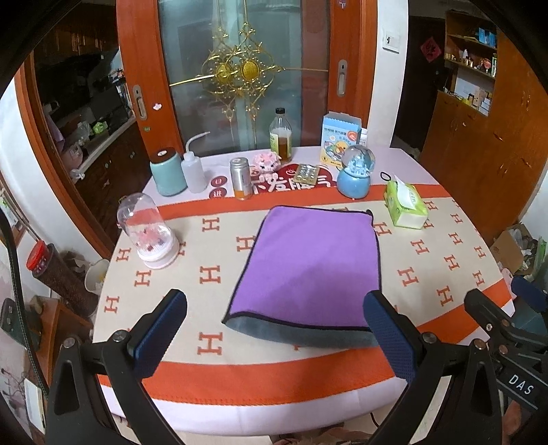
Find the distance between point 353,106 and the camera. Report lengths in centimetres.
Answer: 71.2 centimetres
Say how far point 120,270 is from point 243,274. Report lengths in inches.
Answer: 13.2 inches
